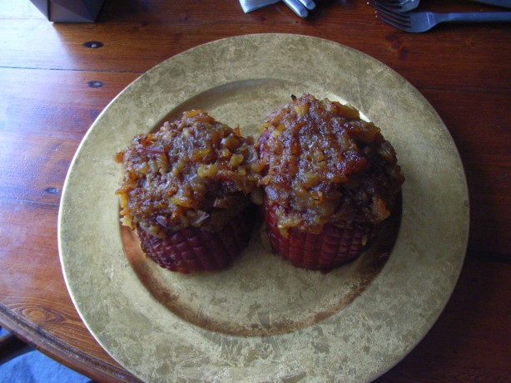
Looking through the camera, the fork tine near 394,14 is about 21.0 inches away.
